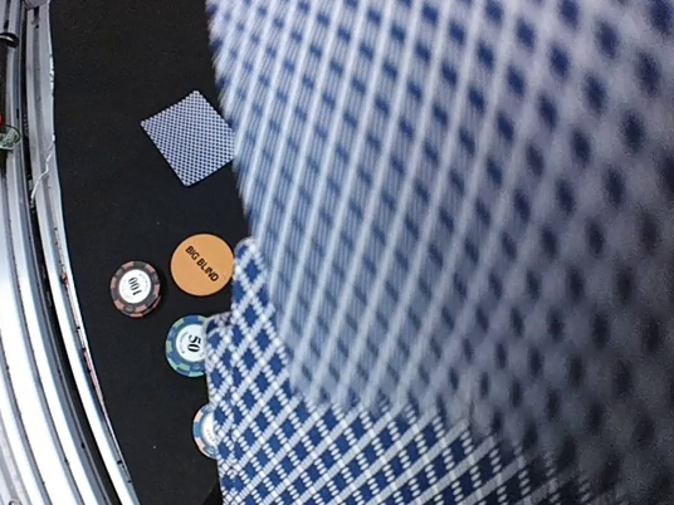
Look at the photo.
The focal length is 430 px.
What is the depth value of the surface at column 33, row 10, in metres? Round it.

I'd estimate 0.39 metres.

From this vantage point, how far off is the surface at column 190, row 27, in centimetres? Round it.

Its depth is about 39 centimetres.

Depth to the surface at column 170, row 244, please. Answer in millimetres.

Estimated at 314 millimetres.

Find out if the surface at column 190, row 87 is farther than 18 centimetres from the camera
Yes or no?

Yes

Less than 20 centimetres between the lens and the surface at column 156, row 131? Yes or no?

No

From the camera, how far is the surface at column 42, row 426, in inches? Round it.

I'd say 10 inches.

